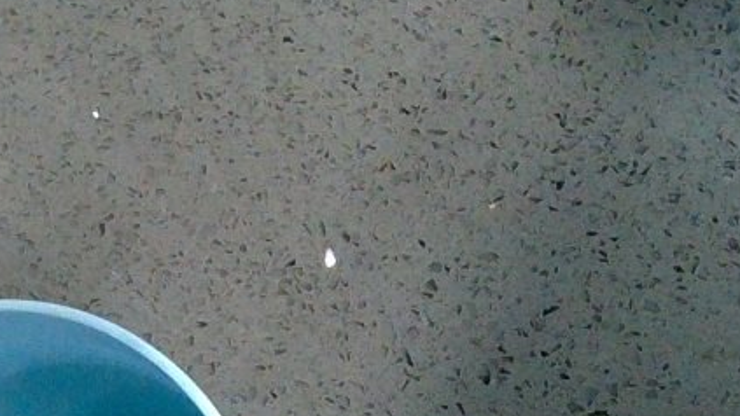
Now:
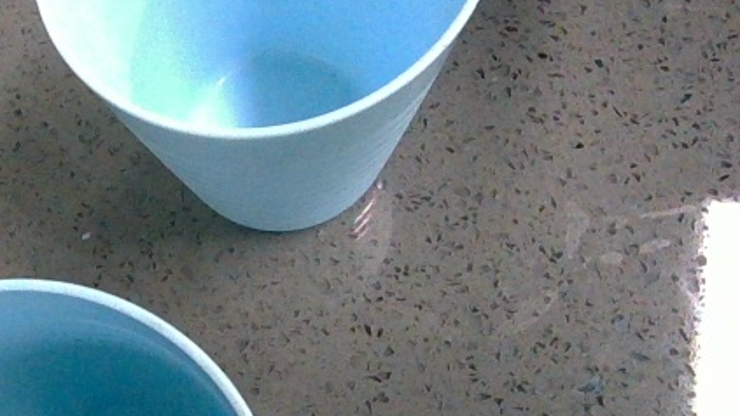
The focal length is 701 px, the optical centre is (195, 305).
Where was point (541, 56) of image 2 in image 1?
out of view
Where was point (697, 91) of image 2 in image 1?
out of view
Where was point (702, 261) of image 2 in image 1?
out of view
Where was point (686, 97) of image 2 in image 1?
out of view
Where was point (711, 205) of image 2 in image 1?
out of view
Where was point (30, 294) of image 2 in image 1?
moved
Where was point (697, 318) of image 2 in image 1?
out of view
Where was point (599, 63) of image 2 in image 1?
out of view
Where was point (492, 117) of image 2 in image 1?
out of view
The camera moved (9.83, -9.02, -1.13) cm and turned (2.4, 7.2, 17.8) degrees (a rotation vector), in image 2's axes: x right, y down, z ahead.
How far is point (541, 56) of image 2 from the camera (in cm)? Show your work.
In image 1: out of view, so can't triangulate
Depth by eye ≈ 18.8 cm
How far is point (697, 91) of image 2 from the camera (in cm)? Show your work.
In image 1: out of view, so can't triangulate
Depth by eye ≈ 18.0 cm
